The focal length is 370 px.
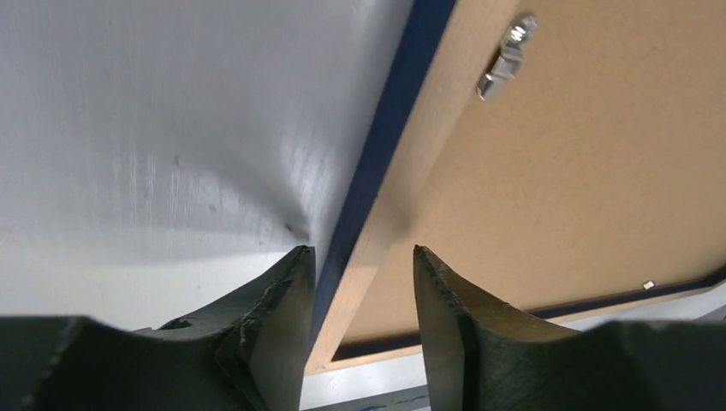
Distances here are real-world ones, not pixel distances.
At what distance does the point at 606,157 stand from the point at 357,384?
0.287m

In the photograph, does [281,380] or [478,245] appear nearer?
[281,380]

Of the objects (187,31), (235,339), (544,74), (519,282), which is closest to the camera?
(235,339)

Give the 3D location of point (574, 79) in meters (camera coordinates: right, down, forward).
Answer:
(0.069, -0.043, 0.119)

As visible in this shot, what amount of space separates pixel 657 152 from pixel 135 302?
0.243 meters

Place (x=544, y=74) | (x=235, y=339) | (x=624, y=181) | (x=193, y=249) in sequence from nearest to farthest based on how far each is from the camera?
1. (x=235, y=339)
2. (x=544, y=74)
3. (x=193, y=249)
4. (x=624, y=181)

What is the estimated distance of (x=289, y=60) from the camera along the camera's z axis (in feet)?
0.310

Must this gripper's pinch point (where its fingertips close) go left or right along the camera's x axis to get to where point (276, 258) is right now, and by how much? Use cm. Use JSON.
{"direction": "left", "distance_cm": 3.7}

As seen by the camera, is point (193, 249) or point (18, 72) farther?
point (193, 249)

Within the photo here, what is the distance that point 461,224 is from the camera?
16.2cm

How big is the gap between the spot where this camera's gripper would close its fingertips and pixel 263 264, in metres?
0.044

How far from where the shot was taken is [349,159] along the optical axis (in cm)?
12.6

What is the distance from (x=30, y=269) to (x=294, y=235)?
8.9cm

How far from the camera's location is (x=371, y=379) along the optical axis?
0.341m

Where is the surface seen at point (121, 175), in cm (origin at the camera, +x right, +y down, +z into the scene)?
(-7.1, -1.0, 10.6)

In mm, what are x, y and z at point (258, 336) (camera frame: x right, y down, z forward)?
(-21, 26, 73)

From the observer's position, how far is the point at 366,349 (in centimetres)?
22.7

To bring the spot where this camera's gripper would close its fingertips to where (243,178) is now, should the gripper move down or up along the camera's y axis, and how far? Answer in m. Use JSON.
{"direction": "up", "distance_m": 0.028}

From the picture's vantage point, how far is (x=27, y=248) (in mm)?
115

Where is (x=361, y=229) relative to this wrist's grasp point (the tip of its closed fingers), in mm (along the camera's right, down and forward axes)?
(0, -11, -15)

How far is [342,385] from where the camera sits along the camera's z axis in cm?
33.0

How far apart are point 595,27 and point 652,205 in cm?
14.9

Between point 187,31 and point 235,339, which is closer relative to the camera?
point 235,339

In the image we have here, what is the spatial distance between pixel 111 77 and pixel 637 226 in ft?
0.877

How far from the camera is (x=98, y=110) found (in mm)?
90

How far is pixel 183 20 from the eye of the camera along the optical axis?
81 millimetres

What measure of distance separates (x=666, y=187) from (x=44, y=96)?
26.4 cm
